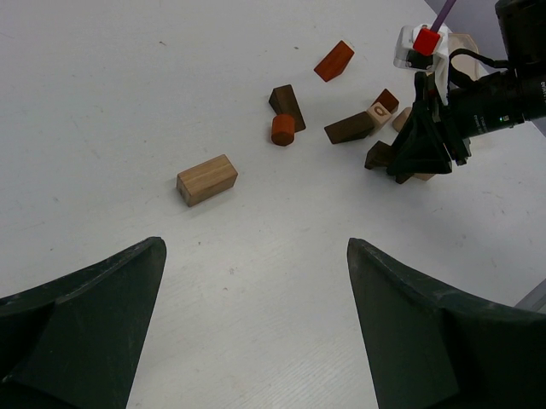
I need to move sideways to line up with the dark brown block at 283,101, and the move is 1.0 inches right.
The side offset from the fingertips to the tan block at 201,182 works out to 2.5 inches left.
Depth-wise, along the approach, the dark brown block at 283,101 lies in front of the fingers by 12.3 inches.
To be level with the tan block at 201,182, the gripper must still advance 6.4 inches.
